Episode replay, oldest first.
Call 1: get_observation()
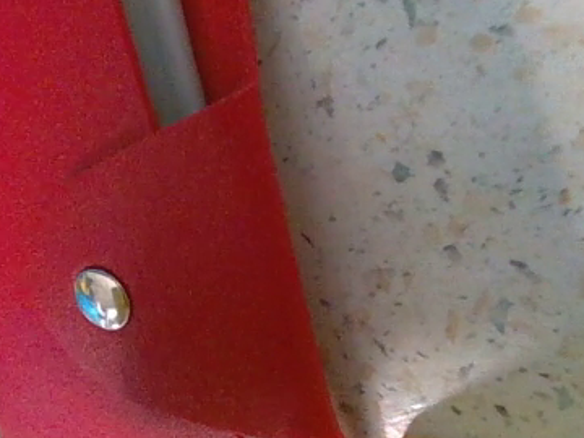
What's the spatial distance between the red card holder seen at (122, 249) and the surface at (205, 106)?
roughly 2.3 centimeters

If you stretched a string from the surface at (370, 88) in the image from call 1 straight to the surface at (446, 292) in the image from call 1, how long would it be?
roughly 2.7 centimeters

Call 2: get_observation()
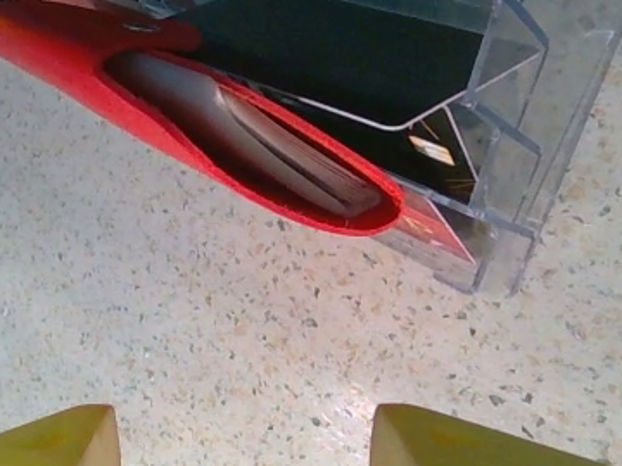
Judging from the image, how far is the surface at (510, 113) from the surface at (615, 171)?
roughly 5.2 centimeters

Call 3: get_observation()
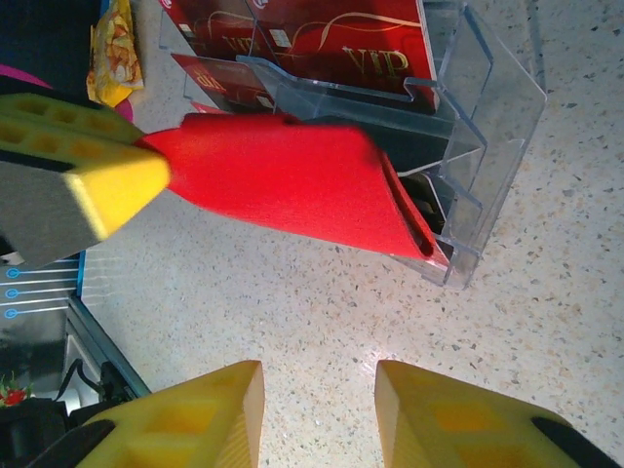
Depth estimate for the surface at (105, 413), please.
roughly 6.7 centimeters

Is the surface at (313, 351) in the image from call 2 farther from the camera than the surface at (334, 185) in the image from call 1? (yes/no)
yes

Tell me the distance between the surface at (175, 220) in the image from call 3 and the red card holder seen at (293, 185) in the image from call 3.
roughly 32.4 centimeters

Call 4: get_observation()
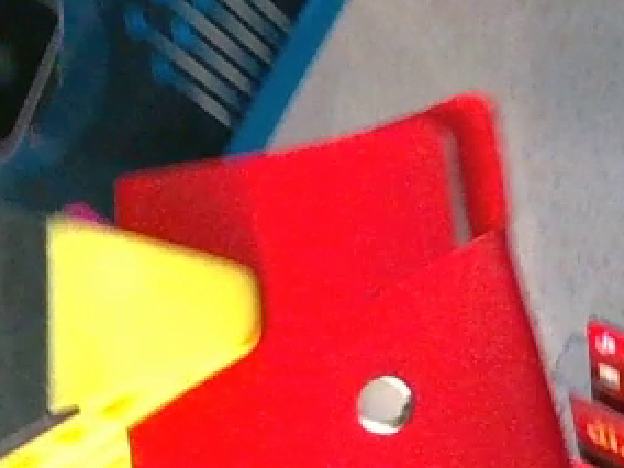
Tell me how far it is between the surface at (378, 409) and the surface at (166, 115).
roughly 67.0 centimeters

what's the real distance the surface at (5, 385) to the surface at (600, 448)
roughly 29.1 centimeters

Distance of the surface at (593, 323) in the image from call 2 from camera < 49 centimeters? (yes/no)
yes

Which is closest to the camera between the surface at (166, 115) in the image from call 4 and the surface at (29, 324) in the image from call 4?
the surface at (29, 324) in the image from call 4

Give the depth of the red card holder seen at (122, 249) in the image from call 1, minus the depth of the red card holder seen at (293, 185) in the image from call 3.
-4.6 centimeters

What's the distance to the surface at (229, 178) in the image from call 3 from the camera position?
roughly 14.5 centimeters

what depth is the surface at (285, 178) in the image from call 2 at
roughly 13.4 centimeters

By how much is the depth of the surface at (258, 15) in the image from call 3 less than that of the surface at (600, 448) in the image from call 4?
20.8 centimeters

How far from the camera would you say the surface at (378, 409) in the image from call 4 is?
roughly 15.1 centimeters

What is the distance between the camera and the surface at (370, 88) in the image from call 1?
roughly 8.0 centimeters

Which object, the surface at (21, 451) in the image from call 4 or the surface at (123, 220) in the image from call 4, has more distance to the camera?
the surface at (123, 220) in the image from call 4

